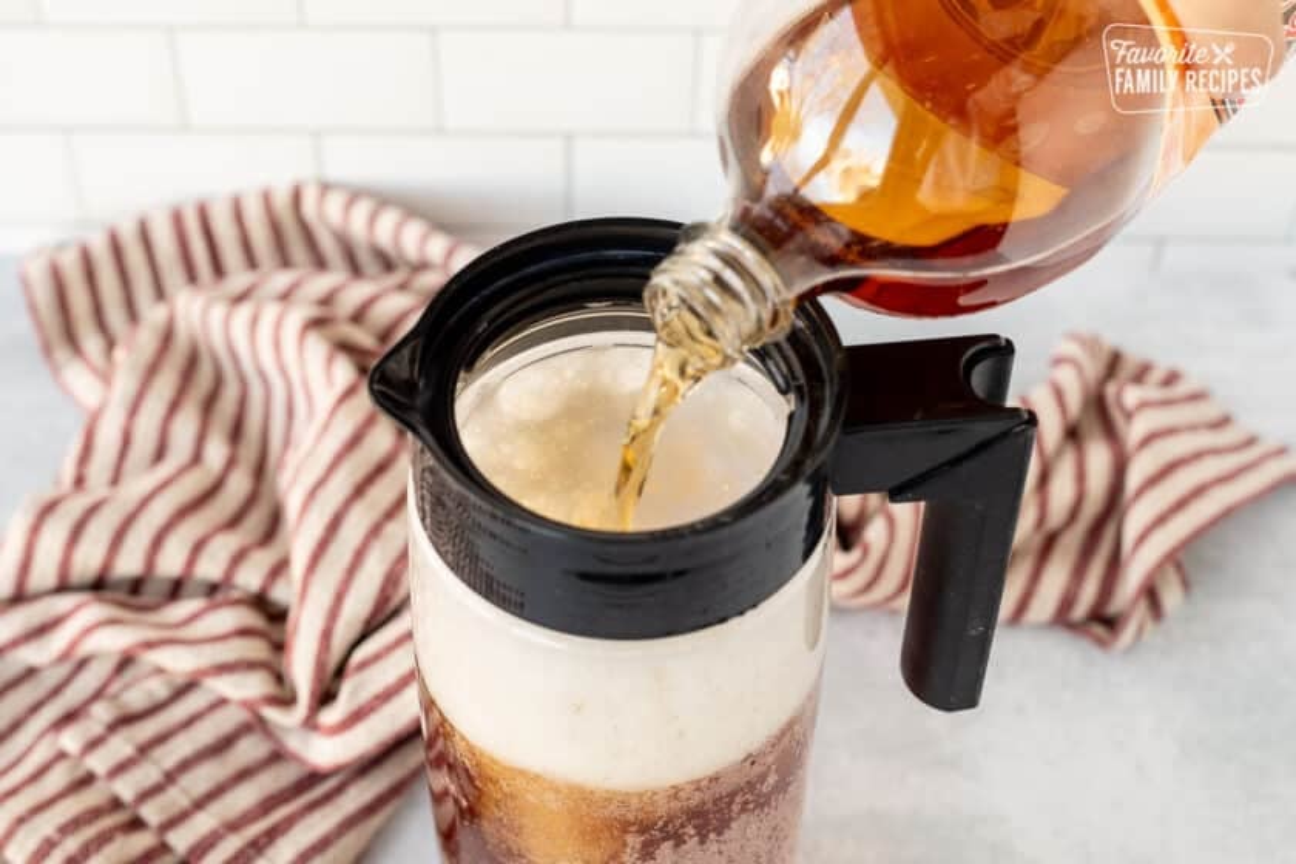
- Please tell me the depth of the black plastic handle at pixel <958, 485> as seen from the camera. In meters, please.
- 0.669 m
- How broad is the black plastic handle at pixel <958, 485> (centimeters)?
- 5.0 cm
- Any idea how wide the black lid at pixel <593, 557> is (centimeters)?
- 11.0 cm
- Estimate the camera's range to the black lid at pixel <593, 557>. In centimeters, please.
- 60.7 cm
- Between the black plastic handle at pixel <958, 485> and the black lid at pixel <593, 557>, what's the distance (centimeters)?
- 11.6 cm
